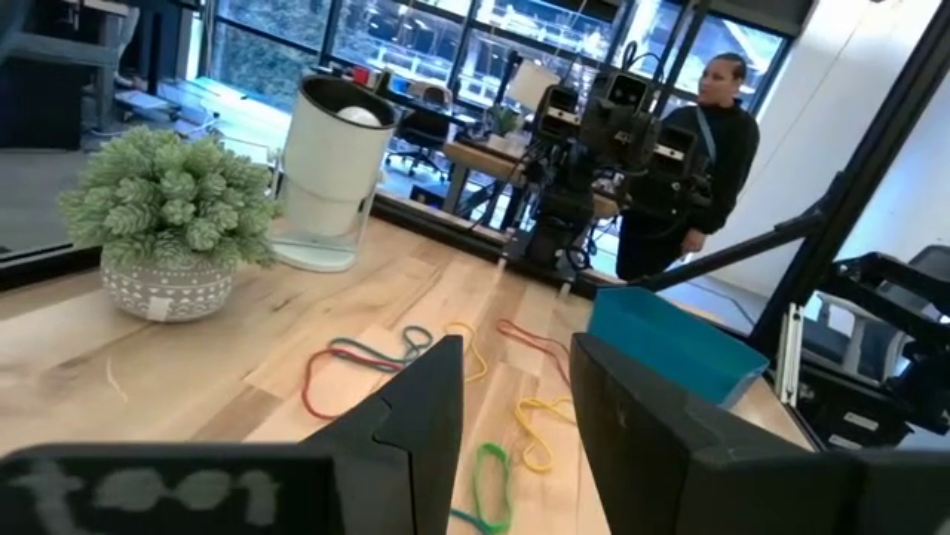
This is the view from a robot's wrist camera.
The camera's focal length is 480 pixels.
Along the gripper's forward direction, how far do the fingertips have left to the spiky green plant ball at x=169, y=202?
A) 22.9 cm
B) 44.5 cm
A
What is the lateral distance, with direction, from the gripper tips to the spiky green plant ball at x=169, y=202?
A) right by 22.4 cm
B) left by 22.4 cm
B
